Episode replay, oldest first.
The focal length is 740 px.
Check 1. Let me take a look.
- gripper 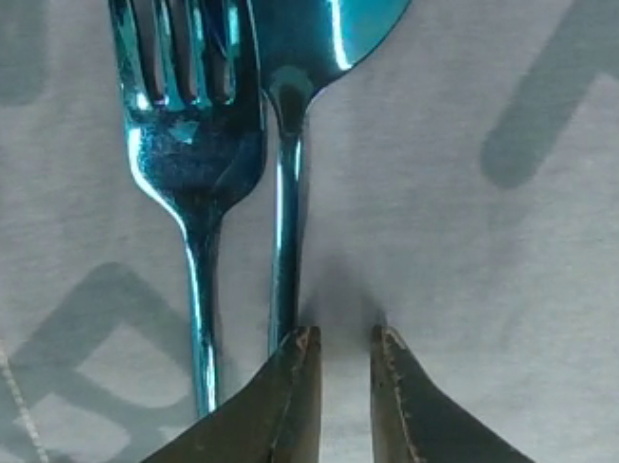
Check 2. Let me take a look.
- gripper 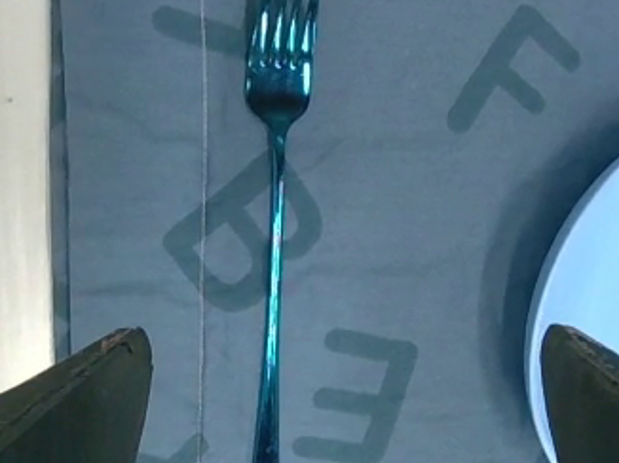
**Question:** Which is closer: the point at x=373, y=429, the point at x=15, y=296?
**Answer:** point at x=15, y=296

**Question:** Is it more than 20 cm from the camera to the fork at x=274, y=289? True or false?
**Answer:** True.

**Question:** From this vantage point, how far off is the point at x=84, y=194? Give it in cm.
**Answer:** 25.9

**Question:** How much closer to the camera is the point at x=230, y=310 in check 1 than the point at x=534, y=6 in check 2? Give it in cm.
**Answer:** 14.5

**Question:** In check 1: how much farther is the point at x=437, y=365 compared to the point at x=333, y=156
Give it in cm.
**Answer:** 2.1

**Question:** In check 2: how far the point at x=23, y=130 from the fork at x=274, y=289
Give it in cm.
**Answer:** 10.5

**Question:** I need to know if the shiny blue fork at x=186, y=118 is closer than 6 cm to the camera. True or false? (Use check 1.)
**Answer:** False.

